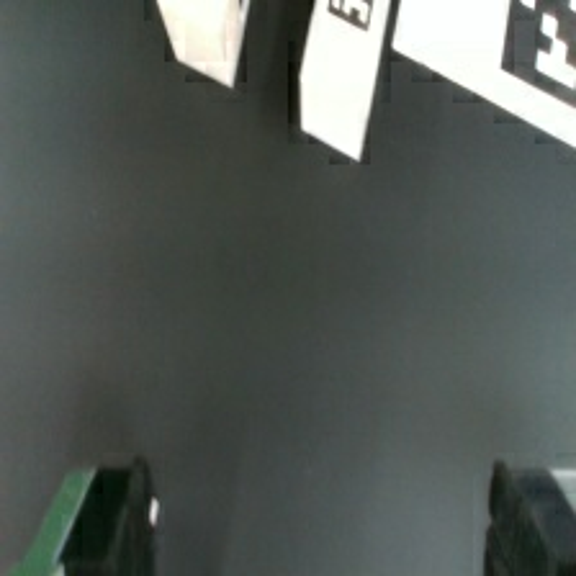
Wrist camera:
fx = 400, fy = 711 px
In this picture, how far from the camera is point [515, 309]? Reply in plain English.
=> I'd say 19.1 cm.
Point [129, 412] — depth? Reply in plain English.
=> That's 19.2 cm.
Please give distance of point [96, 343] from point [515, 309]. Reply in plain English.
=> 19.9 cm
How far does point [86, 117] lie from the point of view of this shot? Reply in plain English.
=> Point [86, 117] sits about 21.1 cm away.
